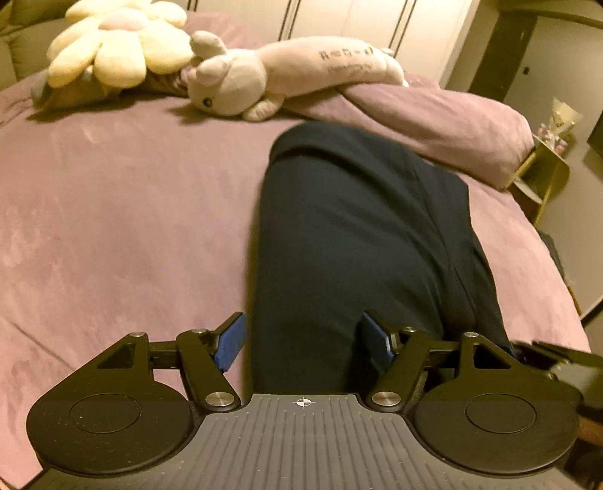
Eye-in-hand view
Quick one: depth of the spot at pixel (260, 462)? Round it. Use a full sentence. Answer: The camera sees the spot at pixel (260, 462) at a depth of 4 centimeters.
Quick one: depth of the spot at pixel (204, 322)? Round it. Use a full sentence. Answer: The camera sees the spot at pixel (204, 322) at a depth of 24 centimeters.
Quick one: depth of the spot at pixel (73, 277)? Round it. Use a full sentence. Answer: The camera sees the spot at pixel (73, 277) at a depth of 22 centimeters.
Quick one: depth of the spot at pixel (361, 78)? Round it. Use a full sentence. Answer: The camera sees the spot at pixel (361, 78) at a depth of 63 centimeters.
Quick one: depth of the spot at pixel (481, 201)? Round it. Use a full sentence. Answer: The camera sees the spot at pixel (481, 201) at a depth of 58 centimeters.
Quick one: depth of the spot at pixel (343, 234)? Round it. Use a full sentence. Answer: The camera sees the spot at pixel (343, 234) at a depth of 21 centimeters.
